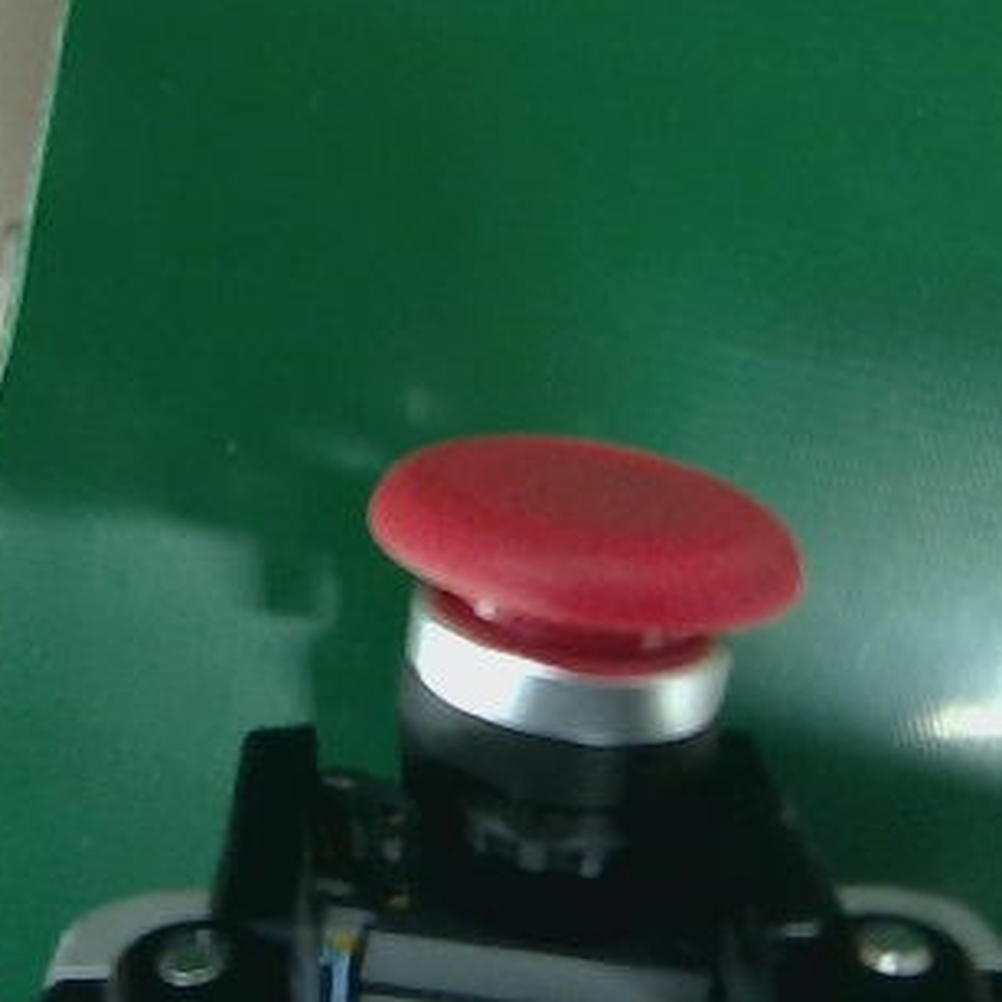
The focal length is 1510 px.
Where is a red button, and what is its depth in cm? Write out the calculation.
Position in the image: (605, 556)
Opposite edges: (369, 506), (793, 600)
Apparent span = √((793 - 369)² + (600 - 506)²) = 434 px
Physical span ≈ 4.0 cm
Distance from the camera = focal length · physical span / apparent span = 1510 · 4.0 / 434 = 13.9 cm
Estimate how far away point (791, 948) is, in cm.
11.3
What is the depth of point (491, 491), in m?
0.144
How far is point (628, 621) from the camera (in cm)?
13.2
